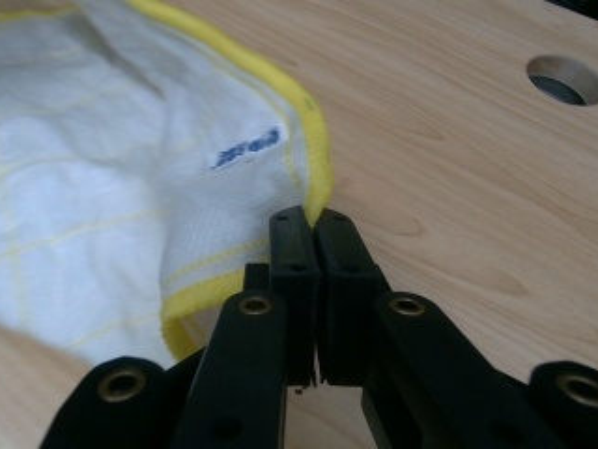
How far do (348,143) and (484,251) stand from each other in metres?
0.086

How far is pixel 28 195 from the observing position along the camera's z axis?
170mm

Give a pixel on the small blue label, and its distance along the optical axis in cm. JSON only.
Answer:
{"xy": [245, 146], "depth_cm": 16.7}

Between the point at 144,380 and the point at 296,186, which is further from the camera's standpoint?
the point at 296,186

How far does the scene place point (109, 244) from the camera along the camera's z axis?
0.539 feet

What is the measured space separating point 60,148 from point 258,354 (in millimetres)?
174

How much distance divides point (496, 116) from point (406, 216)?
0.098 m

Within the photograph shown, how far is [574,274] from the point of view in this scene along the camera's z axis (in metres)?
0.195

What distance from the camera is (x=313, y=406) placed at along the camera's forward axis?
15.0 centimetres

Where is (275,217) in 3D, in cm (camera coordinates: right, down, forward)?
(-0.6, -0.2, 10.9)

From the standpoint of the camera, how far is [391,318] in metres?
0.071

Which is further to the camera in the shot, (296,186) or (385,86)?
(385,86)

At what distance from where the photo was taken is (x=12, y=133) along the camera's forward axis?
186 millimetres

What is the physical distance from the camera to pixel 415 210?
0.667 ft

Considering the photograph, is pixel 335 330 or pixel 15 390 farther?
pixel 15 390

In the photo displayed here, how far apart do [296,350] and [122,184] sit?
0.436ft

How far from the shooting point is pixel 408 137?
0.229 meters

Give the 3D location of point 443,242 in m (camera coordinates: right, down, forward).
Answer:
(0.067, 0.008, 0.196)
